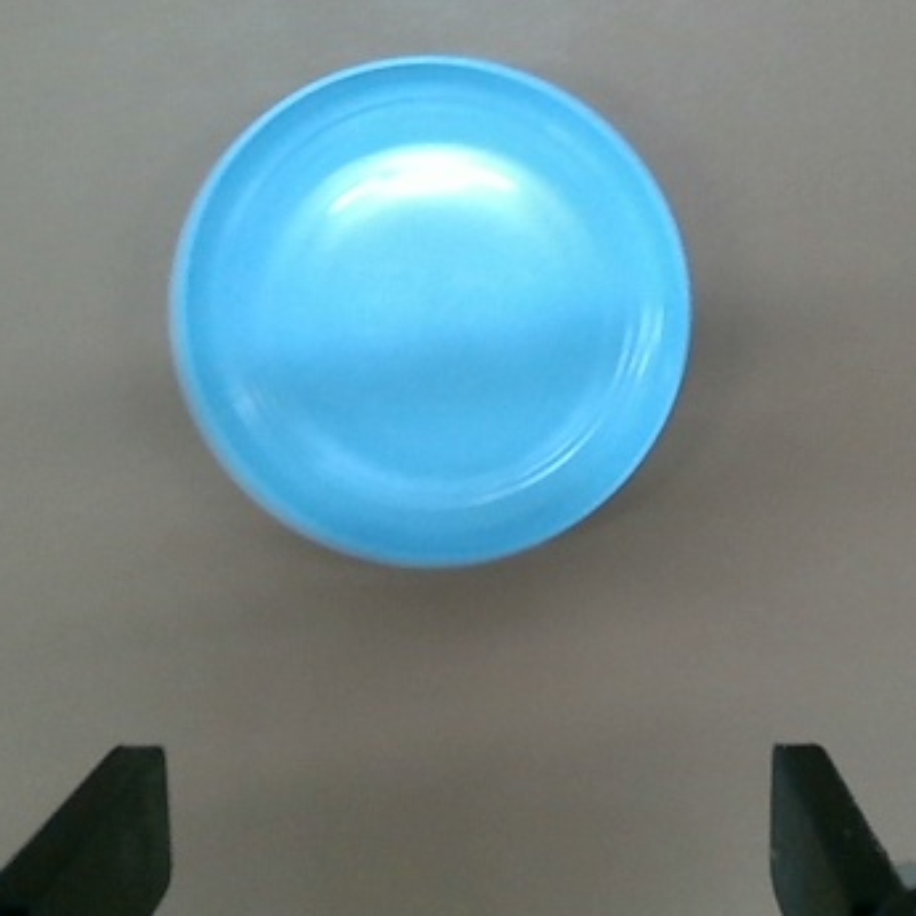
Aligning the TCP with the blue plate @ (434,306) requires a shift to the left.
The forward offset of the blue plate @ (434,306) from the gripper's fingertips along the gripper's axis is 258 mm.
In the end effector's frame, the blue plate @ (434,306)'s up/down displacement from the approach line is 69 mm up.
